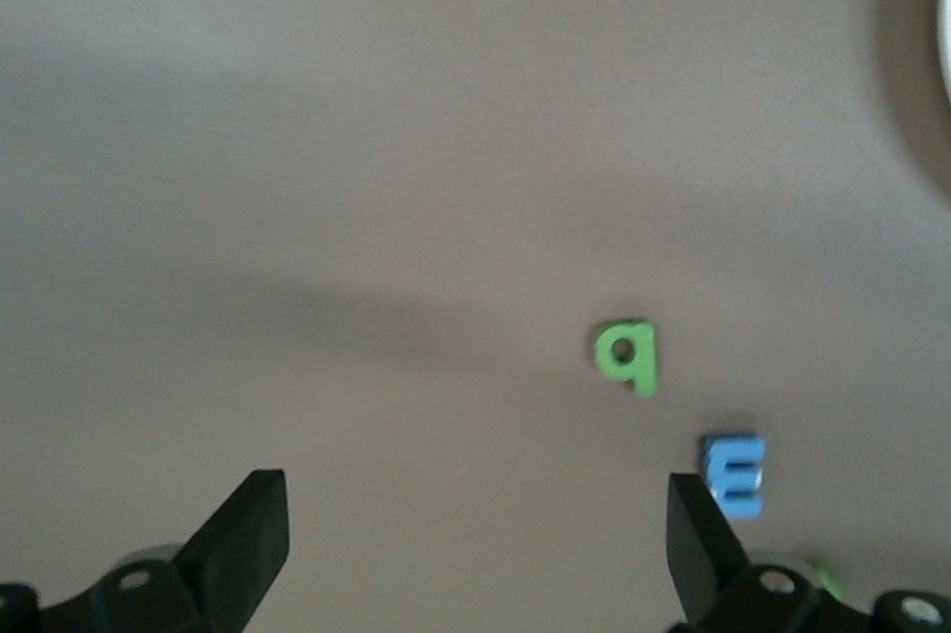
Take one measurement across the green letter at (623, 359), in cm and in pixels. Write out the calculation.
Actual span ≈ 2.4 cm
Endpoints: (595, 359), (654, 359)
Span in pixels = 654 - 595 = 59 px
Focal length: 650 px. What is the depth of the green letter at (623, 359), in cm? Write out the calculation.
Distance = focal length × actual span / span in pixels = 650 × 2.4 / 59 = 26.4 cm
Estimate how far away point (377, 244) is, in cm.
26.5
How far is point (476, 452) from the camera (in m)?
0.284
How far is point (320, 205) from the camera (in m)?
0.262
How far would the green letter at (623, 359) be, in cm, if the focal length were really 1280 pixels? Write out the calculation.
Distance = focal length × actual span / span in pixels = 1280 × 2.4 / 59 = 52.1 cm
